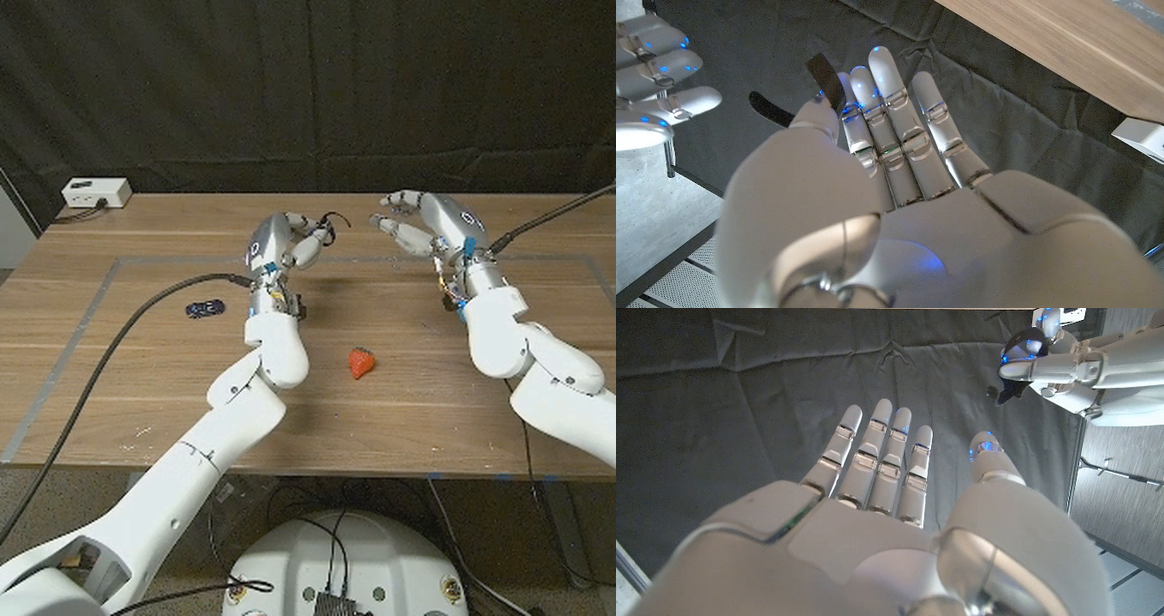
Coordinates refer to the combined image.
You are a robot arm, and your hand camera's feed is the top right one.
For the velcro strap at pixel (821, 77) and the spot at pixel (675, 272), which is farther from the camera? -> the spot at pixel (675, 272)
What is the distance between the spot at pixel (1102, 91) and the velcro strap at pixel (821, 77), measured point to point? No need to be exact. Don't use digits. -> five hundred sixty-two millimetres
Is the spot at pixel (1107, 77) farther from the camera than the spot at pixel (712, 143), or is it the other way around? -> the spot at pixel (712, 143)
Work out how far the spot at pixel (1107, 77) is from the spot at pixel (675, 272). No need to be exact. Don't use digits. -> one thousand eight hundred sixty millimetres
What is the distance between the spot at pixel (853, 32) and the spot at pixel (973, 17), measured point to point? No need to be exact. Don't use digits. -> two hundred eighty-six millimetres
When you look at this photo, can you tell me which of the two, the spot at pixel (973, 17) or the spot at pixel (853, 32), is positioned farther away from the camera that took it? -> the spot at pixel (853, 32)
